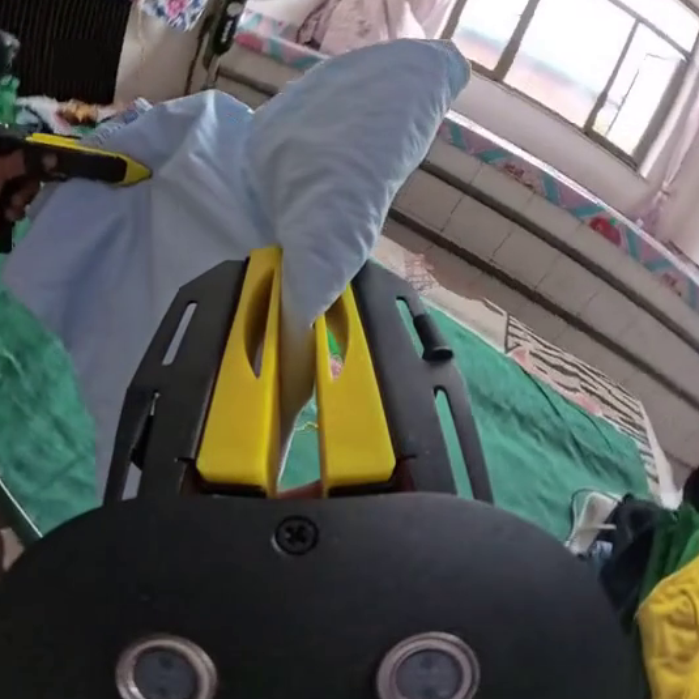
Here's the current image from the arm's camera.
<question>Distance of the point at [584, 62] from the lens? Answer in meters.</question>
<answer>3.137 m</answer>
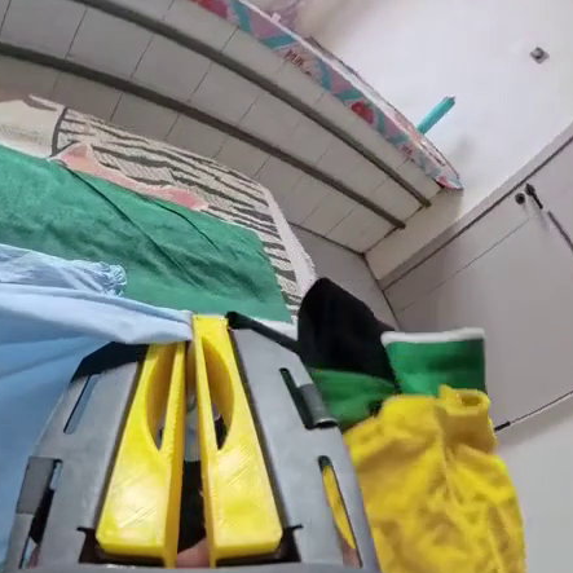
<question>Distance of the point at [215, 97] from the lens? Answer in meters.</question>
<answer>1.887 m</answer>
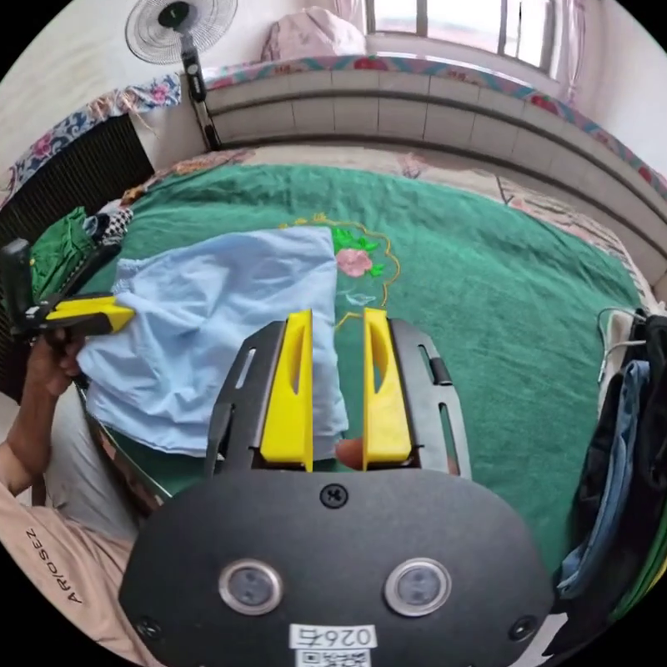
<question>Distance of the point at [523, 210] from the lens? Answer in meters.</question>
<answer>0.678 m</answer>
